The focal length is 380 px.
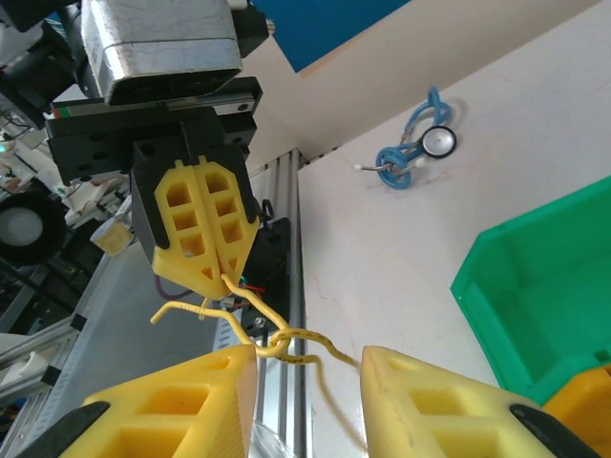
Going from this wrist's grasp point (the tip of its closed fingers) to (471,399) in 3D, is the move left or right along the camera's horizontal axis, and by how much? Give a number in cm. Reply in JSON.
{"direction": "right", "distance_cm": 2.9}

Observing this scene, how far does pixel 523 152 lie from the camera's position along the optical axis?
42.7 cm

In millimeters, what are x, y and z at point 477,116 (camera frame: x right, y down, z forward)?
(240, -154, 513)

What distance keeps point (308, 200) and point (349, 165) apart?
0.288 ft

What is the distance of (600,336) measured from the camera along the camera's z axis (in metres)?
0.270

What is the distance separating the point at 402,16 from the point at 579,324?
52.3 centimetres

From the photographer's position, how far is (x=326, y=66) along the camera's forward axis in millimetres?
647

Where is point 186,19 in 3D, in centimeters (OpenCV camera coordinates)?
(-3.5, -6.3, 11.1)

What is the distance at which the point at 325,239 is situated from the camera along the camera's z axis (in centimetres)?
51.9

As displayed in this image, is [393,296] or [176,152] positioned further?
[393,296]

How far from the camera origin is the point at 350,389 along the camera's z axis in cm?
35.2

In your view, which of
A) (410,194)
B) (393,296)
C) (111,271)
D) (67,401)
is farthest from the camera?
(111,271)

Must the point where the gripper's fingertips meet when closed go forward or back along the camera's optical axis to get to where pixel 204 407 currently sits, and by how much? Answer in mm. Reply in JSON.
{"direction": "back", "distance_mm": 31}

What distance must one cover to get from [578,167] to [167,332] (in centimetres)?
57.2

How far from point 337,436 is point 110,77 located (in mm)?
328

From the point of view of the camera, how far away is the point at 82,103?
0.155 metres

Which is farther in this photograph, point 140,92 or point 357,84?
point 357,84

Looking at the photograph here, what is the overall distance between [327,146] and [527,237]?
20.30 inches

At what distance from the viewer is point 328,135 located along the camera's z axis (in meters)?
0.738

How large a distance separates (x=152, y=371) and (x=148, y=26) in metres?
0.528

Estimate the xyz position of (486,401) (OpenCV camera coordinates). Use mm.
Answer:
(32, 30, 64)

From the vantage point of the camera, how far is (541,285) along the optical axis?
0.315 m

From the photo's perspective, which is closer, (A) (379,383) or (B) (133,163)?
(A) (379,383)

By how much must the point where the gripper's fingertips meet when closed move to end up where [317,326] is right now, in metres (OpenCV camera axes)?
(0.014, 0.077, 0.329)

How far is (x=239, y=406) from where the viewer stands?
0.240 ft

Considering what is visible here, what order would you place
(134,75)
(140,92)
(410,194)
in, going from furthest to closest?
1. (410,194)
2. (140,92)
3. (134,75)

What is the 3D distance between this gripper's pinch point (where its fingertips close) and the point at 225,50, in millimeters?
97
